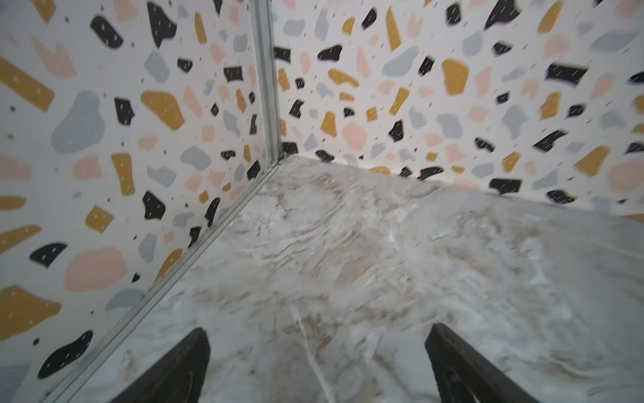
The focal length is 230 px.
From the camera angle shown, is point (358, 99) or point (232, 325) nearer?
point (232, 325)

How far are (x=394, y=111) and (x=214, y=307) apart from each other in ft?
1.503

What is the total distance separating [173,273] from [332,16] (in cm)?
49.9

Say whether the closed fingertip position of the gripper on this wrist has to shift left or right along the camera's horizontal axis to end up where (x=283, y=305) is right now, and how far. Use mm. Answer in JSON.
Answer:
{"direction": "left", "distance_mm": 41}

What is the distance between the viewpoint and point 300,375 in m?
0.220

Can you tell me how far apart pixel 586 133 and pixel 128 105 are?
2.322 feet

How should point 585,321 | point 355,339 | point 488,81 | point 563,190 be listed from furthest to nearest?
point 563,190
point 488,81
point 585,321
point 355,339

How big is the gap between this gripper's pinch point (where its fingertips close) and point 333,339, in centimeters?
17.2

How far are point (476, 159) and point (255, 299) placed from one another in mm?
494

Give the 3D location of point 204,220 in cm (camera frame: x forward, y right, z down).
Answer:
(42.1, -21.3, 1.9)

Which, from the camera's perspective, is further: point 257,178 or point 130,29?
point 257,178

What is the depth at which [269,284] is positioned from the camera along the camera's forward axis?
0.963ft

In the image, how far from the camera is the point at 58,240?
0.231 meters

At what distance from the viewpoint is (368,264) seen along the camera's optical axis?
0.320m

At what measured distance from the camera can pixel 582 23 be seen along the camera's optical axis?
33.0 centimetres

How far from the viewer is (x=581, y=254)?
13.57 inches

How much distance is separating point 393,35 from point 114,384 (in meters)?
0.584

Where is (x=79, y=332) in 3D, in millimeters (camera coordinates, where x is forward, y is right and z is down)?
(261, -278, 132)

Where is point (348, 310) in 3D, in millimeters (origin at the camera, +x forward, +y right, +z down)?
(270, 36, 112)

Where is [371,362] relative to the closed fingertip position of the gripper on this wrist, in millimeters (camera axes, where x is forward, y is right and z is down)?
(135, 54, 94)

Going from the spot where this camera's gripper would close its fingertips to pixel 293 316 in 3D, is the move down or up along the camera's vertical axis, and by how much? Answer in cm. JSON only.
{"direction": "down", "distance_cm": 6.5}

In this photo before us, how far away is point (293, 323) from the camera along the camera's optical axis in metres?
0.258

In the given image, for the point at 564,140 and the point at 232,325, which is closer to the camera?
the point at 232,325

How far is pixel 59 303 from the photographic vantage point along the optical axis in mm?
240

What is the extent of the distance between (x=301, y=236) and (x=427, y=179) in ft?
1.125

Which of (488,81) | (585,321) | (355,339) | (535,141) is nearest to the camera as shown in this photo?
(355,339)

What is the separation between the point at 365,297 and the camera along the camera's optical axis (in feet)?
0.931
